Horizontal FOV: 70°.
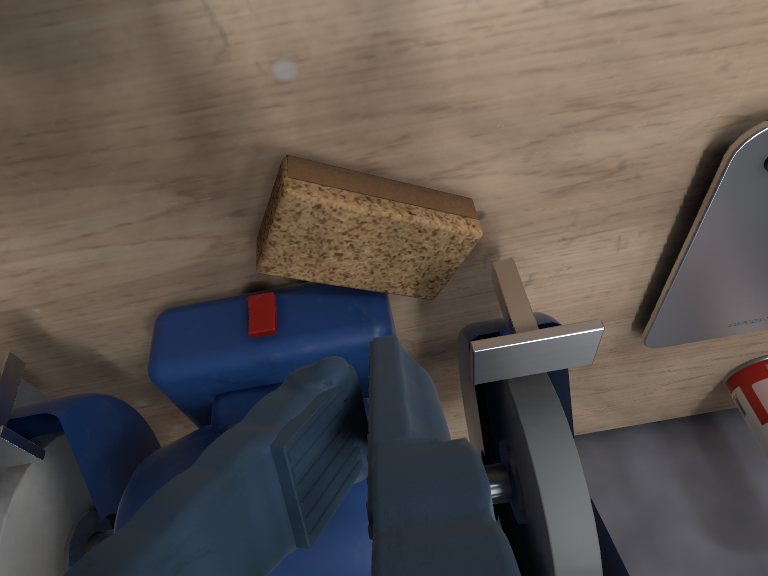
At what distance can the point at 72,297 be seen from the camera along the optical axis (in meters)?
0.334

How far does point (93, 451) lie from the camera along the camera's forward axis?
32.6 centimetres

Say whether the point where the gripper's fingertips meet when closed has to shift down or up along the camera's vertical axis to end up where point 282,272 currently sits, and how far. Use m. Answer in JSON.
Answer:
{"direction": "up", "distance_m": 0.042}

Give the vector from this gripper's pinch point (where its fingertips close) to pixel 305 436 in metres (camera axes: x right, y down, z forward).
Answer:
(-0.017, 0.004, -0.051)

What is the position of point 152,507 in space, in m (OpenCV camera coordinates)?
(-0.049, 0.046, 0.115)

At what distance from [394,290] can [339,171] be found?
0.080 meters

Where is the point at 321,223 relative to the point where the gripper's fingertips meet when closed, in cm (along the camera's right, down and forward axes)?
(-2.8, -6.6, 8.0)

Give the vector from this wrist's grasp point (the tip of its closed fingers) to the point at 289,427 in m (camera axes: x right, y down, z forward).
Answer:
(-0.022, 0.002, -0.050)

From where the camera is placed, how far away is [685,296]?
1.271 feet

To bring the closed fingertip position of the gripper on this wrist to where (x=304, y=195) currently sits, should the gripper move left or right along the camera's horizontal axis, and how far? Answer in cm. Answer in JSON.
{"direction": "left", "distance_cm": 3.5}

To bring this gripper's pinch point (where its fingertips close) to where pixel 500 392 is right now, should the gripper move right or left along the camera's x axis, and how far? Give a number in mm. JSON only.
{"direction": "right", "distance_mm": 69}

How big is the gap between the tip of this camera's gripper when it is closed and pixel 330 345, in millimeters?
128

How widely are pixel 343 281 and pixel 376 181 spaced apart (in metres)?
0.061

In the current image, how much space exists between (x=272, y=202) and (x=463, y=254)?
0.107m

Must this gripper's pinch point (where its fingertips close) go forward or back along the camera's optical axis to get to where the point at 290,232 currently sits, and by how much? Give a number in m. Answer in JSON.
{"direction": "forward", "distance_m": 0.082}

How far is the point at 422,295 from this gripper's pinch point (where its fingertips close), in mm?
143

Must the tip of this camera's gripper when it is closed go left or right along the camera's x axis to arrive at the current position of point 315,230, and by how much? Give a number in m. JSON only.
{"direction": "left", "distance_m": 0.032}

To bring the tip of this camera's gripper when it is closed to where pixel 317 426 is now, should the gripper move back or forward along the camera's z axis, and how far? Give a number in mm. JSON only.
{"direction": "back", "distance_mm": 45}

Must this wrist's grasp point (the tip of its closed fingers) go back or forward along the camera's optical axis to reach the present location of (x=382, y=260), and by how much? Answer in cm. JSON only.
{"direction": "forward", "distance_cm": 10.8}

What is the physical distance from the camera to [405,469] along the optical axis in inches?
4.18
